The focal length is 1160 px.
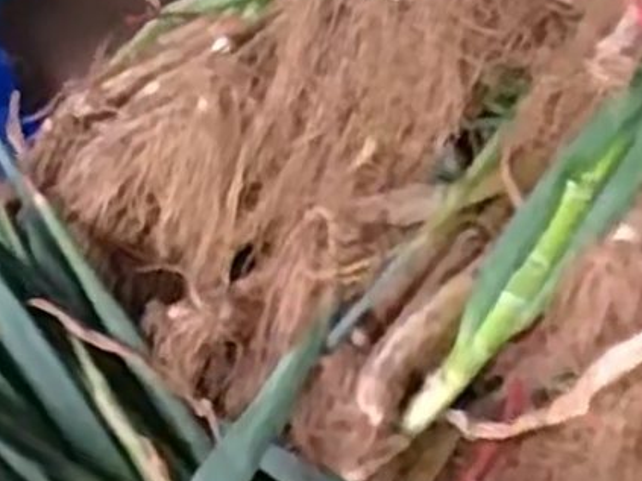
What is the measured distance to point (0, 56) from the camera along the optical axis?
1.347 metres

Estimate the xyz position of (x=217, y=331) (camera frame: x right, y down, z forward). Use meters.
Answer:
(-0.072, 0.064, 0.815)

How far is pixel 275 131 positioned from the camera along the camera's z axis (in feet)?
2.917

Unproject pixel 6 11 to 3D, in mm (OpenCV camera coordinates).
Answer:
(-420, -307, 1527)

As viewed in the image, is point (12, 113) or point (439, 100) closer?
point (439, 100)

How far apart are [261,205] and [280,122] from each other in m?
0.068

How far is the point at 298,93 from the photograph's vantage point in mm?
878

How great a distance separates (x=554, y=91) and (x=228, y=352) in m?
0.290

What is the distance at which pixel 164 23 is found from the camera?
1.087 metres

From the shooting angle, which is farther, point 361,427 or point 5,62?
point 5,62

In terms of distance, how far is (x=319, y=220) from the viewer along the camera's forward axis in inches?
29.88

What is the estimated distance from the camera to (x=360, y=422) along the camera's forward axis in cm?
74.6

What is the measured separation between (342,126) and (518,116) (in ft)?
0.420

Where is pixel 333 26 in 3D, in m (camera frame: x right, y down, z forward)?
(0.009, -0.158, 0.862)

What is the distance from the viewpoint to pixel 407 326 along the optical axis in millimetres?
793

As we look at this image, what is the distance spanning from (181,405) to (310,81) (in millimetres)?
260

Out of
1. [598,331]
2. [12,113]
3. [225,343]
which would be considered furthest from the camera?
[12,113]

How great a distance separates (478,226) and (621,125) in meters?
0.150

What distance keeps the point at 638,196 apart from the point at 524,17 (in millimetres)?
150

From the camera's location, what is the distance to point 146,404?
0.807 metres

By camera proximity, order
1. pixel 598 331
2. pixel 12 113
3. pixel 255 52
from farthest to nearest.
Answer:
pixel 12 113, pixel 255 52, pixel 598 331

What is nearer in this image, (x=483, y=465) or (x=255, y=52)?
(x=483, y=465)

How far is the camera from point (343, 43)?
33.60 inches
